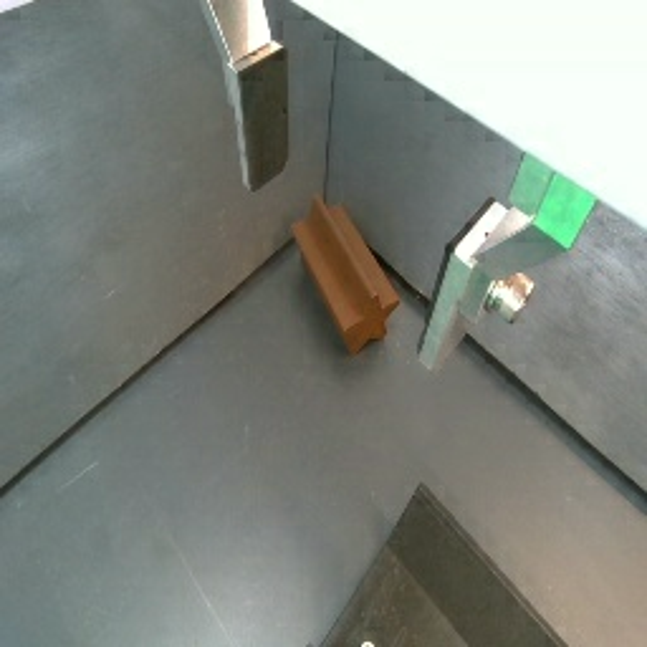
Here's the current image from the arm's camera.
**Tell me which of the point @ (554,205) and pixel (165,216) sits nearer to the lens. Use a full sentence.**
Of the point @ (554,205) and pixel (165,216), the shallower in depth is the point @ (554,205).

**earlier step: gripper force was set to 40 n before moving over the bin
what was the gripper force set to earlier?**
it was set to 40 n.

**Which is closer to where the photo was taken from, pixel (231,529) or pixel (393,193)? Use a full sentence.**
Between pixel (393,193) and pixel (231,529), the nearer to the camera turns out to be pixel (231,529).

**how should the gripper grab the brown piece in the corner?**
across its long sides, clear of the walls

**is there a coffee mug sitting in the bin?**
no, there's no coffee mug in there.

**Can you see whether pixel (190,405) or pixel (238,87) is farther from the camera? Use a full sentence.**
Of pixel (190,405) and pixel (238,87), the one with the larger depth is pixel (190,405).

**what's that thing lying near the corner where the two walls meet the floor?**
it's a brown block with a star-shaped end.

